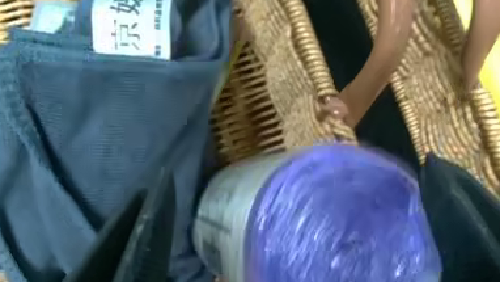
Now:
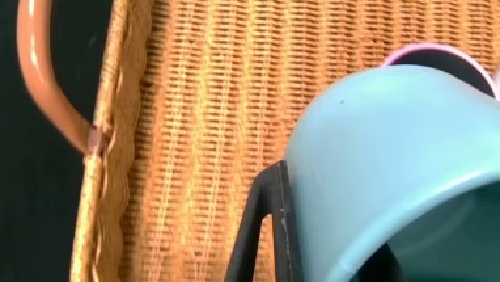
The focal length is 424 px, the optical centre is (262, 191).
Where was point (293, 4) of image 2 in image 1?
out of view
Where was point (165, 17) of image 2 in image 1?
out of view
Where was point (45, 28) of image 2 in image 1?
out of view
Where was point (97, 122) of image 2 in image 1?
out of view
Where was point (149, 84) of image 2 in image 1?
out of view
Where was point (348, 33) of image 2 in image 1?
out of view
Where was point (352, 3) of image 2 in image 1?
out of view
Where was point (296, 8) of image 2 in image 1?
out of view
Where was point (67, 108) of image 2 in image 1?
out of view
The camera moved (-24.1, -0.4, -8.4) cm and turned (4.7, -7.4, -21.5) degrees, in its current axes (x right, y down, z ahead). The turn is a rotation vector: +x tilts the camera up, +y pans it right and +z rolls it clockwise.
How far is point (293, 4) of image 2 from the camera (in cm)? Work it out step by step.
Match in image 1: out of view, so can't triangulate
Depth ≈ 32.9 cm
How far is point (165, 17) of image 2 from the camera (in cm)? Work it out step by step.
Match in image 1: out of view, so can't triangulate
Depth ≈ 31.2 cm
